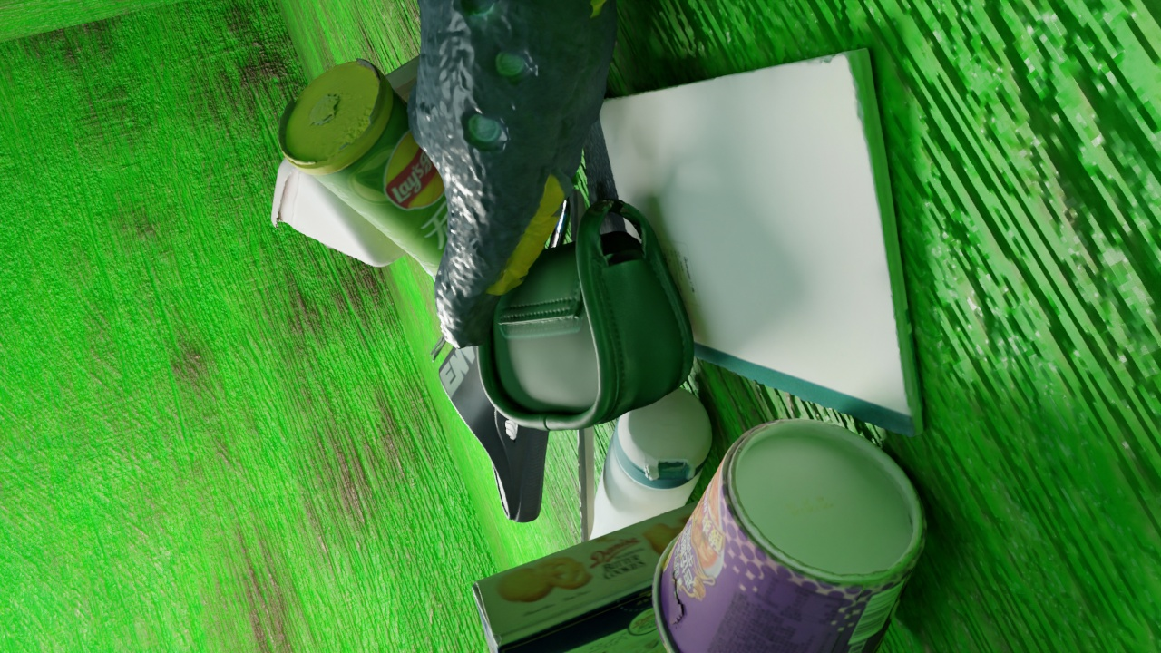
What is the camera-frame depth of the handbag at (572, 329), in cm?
47.8
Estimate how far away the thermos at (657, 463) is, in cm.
60.5
